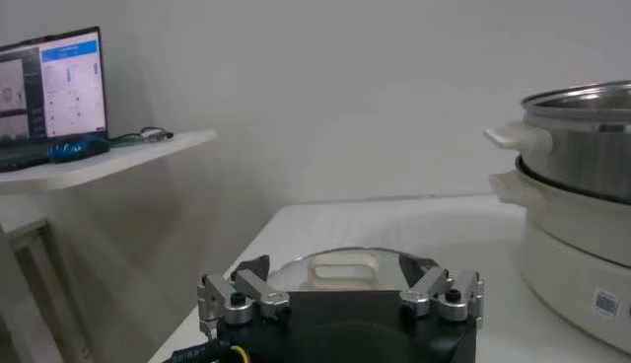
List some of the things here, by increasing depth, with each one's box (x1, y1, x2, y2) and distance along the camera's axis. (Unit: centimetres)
- stainless steel steamer pot: [485, 81, 631, 204], 27.8 cm
- white electric cooker: [490, 158, 631, 353], 30.5 cm
- glass pot lid: [267, 248, 437, 291], 39.9 cm
- blue computer mouse: [47, 136, 110, 163], 47.2 cm
- black laptop: [0, 28, 107, 172], 73.2 cm

